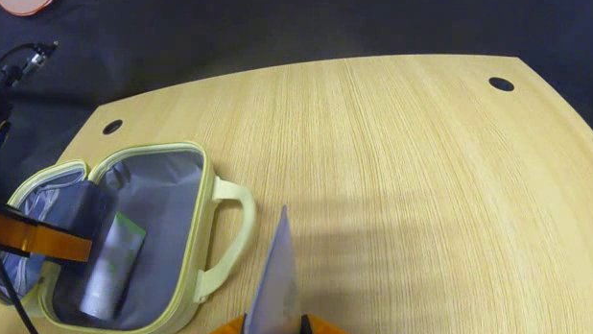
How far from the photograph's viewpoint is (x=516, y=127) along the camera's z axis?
43.9 cm

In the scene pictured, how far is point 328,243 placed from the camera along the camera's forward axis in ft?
1.170

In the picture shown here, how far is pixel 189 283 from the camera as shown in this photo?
0.272 metres

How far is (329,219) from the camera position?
381mm

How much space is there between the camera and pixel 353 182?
418 mm

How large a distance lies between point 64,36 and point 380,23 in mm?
703

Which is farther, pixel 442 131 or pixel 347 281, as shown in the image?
pixel 442 131

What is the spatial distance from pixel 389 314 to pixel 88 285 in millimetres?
368

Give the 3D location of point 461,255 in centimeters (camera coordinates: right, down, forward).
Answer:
(19.5, 11.2, 31.1)

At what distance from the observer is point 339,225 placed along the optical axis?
0.372 m

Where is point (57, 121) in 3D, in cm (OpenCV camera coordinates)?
(-71.1, -17.5, 71.6)

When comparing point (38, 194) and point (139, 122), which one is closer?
point (38, 194)

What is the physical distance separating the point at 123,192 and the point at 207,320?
0.956 feet

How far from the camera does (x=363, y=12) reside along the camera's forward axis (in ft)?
1.753

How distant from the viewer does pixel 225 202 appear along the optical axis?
16.05 inches

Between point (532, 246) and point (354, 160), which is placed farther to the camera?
point (354, 160)

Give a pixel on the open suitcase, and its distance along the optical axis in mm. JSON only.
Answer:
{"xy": [133, 238], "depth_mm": 383}

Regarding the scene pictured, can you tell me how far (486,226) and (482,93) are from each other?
335 millimetres
